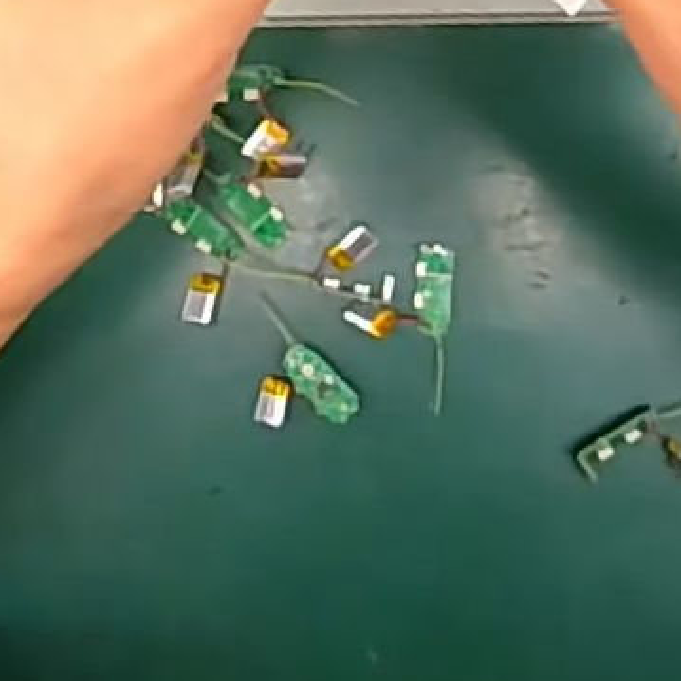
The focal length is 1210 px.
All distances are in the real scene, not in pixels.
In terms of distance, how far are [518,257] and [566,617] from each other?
0.116 meters

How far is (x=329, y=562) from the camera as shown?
40.0 cm

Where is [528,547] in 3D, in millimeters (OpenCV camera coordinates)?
(59, 65, 398)

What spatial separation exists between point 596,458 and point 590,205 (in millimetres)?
79

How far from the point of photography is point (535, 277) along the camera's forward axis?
0.386m

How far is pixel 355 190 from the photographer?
0.382 m

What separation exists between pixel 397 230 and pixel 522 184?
0.137ft

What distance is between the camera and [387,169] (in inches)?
14.99

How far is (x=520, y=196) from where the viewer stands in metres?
0.382

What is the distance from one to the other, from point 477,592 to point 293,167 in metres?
0.148

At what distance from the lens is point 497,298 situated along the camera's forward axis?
15.22 inches

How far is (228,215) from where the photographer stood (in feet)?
1.254

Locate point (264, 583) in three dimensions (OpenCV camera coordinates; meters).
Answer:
(-0.025, 0.078, 0.402)

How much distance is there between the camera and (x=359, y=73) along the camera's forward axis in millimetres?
379

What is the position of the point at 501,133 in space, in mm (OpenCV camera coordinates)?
(51, -65, 380)

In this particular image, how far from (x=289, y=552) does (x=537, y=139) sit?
0.507 feet

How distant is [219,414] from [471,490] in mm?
84

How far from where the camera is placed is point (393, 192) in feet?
1.251
